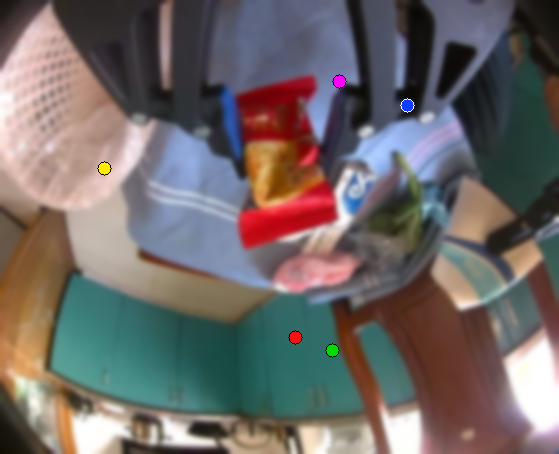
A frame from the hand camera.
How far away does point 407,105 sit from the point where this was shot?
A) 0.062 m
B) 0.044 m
A

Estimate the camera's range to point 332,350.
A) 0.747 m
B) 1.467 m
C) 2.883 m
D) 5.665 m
A

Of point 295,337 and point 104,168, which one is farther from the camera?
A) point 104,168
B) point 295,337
B

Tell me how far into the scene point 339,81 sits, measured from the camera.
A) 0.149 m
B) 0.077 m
A

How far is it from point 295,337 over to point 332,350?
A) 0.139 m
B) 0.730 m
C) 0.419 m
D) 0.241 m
D

